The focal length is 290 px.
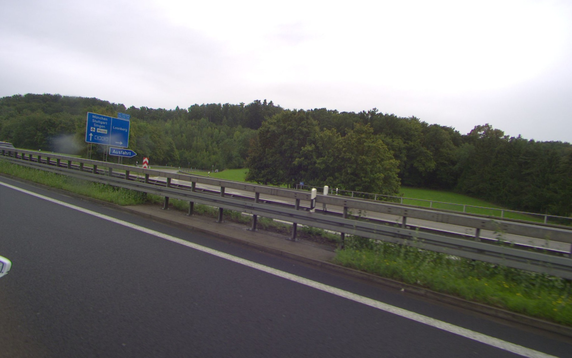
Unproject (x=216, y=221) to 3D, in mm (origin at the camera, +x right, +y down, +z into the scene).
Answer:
(-2200, 1031, 9078)

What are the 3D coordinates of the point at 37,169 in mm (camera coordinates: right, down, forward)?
(-13384, -934, 15785)

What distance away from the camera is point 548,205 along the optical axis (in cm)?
6994

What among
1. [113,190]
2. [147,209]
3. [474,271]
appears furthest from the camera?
[113,190]

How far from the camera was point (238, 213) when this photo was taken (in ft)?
32.3

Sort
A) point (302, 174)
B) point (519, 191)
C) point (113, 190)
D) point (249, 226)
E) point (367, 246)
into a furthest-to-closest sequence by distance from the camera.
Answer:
point (519, 191) → point (302, 174) → point (113, 190) → point (249, 226) → point (367, 246)

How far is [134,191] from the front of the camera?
1114 cm

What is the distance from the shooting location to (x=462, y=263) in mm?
5473

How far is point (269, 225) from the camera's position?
875 cm

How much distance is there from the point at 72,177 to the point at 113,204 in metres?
5.01

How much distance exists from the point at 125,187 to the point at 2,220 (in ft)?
15.9

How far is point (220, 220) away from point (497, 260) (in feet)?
22.7

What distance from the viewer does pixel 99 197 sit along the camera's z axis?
1127cm

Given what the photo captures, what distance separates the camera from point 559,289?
188 inches

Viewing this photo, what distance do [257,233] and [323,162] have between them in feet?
73.2

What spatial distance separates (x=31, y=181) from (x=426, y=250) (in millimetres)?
18262

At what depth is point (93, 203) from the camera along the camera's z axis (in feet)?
35.3

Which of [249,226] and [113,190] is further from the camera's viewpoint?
[113,190]

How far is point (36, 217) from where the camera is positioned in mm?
7014

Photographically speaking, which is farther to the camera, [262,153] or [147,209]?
[262,153]

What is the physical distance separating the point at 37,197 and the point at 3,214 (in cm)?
385

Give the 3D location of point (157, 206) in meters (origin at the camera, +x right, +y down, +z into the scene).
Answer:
(-4.82, 0.70, 10.89)

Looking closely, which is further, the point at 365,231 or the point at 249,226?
the point at 249,226
